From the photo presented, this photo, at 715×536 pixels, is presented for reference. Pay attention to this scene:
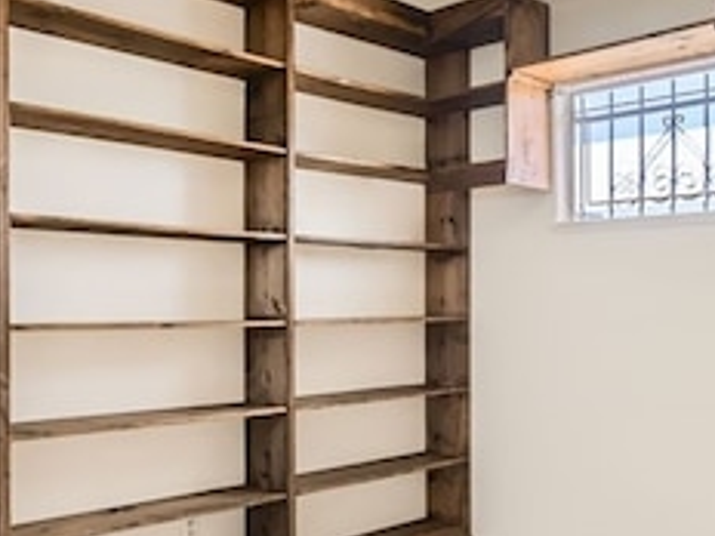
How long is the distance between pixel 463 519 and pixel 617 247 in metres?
1.52

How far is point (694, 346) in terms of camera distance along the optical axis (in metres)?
3.38

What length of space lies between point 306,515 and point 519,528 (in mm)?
969

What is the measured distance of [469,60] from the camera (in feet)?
14.2

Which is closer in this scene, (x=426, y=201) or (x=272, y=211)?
(x=272, y=211)

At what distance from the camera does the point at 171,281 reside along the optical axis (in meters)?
3.60

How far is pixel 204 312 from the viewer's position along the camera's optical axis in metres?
3.70

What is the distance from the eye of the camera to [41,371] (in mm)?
3249

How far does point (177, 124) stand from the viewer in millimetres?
3624

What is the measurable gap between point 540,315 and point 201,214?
1511 mm

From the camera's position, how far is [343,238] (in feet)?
13.0

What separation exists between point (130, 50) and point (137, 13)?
161mm

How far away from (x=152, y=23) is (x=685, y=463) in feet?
8.74

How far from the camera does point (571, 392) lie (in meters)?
3.83

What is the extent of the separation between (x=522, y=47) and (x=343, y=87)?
0.79 metres

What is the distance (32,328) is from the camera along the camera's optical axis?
2944mm

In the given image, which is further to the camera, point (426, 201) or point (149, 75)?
point (426, 201)

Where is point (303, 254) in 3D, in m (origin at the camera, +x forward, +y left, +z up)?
(3.99, 0.21, 0.05)

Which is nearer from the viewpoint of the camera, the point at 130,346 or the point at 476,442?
the point at 130,346

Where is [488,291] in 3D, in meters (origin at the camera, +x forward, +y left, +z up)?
(4.21, -0.64, -0.11)

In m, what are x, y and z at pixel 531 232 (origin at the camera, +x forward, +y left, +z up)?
(4.02, -0.81, 0.16)
